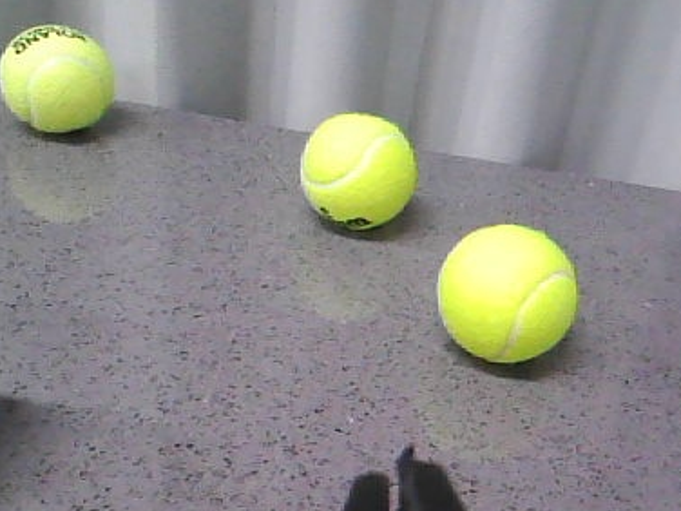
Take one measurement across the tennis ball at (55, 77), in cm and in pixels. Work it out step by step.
Physical span ≈ 6.4 cm
Endpoints: (55, 26), (55, 131)
Span in pixels = 131 - 26 = 105 px
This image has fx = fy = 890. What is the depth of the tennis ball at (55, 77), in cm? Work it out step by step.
Depth = focal length * physical span / span in pixels = 890 * 6.4 / 105 = 54.2 cm
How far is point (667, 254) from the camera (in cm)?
56.0
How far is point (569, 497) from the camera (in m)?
0.36
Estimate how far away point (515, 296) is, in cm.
39.9
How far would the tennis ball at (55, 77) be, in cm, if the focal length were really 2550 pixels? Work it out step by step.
Depth = focal length * physical span / span in pixels = 2550 * 6.4 / 105 = 155.4 cm
